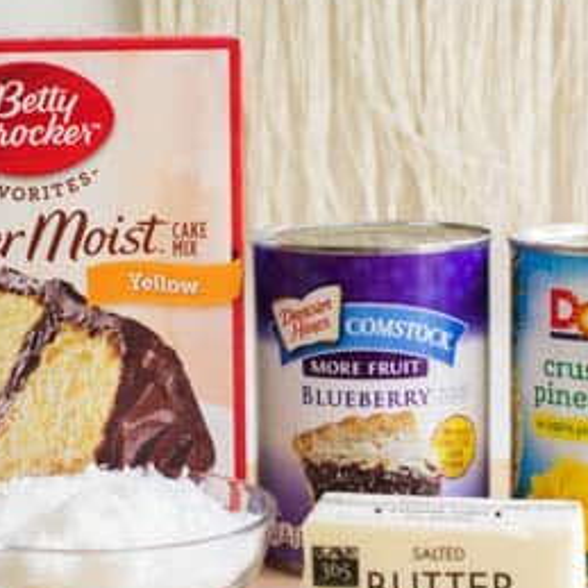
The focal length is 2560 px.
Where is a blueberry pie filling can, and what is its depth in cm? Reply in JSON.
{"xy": [368, 364], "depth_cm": 84.6}
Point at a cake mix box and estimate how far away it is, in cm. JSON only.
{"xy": [17, 275], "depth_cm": 85.8}
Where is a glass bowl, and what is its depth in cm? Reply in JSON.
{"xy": [114, 582], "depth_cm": 77.2}
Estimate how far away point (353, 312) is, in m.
0.845
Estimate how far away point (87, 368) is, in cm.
86.1
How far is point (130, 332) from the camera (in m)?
0.864
